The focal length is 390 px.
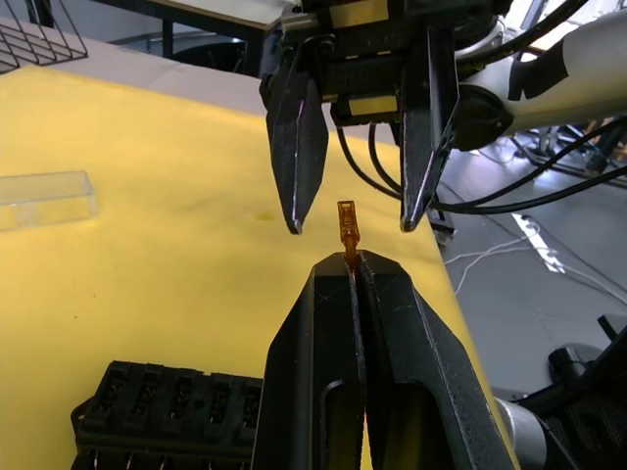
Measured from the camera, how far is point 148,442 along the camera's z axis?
0.154m

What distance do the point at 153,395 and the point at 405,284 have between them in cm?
14.2

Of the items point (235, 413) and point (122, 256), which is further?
point (122, 256)

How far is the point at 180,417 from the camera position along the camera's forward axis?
0.536 feet

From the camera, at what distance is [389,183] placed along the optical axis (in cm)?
40.0

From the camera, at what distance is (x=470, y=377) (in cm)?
6.2

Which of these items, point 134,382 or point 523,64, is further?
point 523,64

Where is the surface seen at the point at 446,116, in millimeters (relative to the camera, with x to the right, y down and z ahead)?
(39, -35, 115)

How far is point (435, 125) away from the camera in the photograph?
0.361 ft

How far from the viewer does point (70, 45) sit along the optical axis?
2.051 feet

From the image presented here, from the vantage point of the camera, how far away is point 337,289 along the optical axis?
0.245 ft

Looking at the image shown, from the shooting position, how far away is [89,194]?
298 millimetres

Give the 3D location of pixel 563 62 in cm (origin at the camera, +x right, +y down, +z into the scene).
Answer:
(16.8, -11.6, 25.8)

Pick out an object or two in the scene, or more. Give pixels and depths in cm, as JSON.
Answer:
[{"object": "tan fuse", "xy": [348, 227], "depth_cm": 9.7}]

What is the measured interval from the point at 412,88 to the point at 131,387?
16.5cm

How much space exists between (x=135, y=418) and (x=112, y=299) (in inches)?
4.12

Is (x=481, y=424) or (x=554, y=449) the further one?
(x=554, y=449)
